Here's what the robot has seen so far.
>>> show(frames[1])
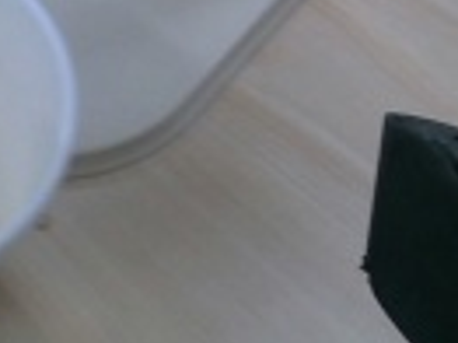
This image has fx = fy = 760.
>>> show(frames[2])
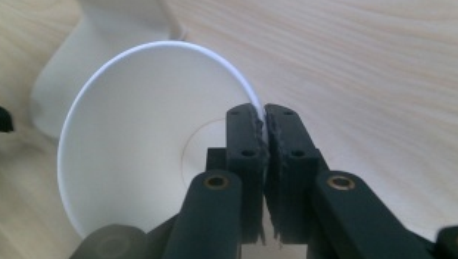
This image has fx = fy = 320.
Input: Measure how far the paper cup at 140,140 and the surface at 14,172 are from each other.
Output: 0.133 metres
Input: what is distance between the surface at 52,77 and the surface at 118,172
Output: 0.148 metres
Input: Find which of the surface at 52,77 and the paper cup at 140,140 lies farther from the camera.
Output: the surface at 52,77
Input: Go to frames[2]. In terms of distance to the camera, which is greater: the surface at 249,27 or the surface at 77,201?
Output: the surface at 249,27
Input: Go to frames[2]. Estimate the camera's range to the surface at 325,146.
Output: 0.192 metres
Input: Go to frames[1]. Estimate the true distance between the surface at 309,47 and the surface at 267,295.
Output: 0.087 metres
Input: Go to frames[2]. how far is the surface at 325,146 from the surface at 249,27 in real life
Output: 0.113 metres
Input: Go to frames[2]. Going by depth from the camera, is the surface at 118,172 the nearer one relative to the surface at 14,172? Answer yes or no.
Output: yes
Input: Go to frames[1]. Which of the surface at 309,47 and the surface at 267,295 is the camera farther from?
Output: the surface at 309,47
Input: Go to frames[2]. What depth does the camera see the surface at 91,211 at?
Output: 0.134 metres
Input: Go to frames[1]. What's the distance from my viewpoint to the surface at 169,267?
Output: 0.215 metres
